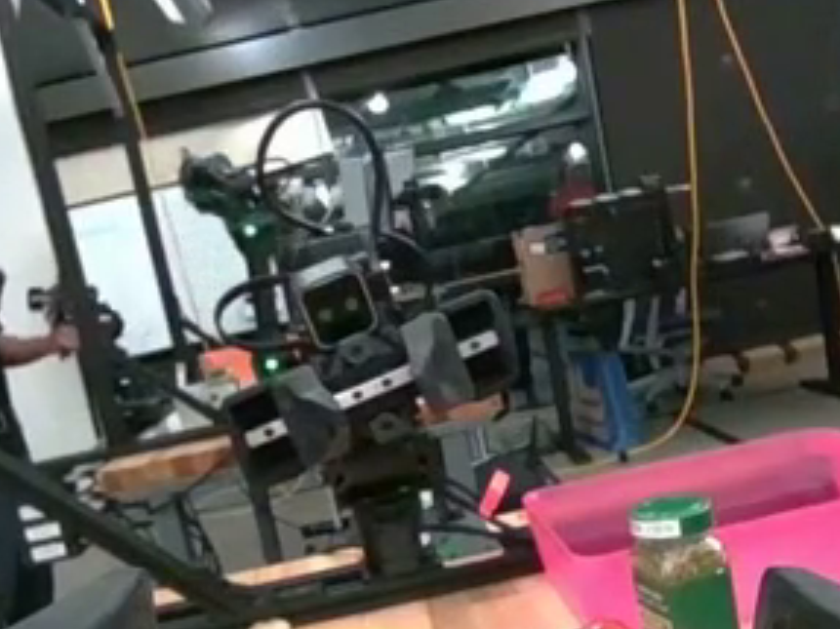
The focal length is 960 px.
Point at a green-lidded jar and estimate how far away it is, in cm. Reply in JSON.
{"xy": [680, 566], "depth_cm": 50.5}
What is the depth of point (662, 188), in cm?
281.5
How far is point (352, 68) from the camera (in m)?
3.602
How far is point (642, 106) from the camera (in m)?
3.590
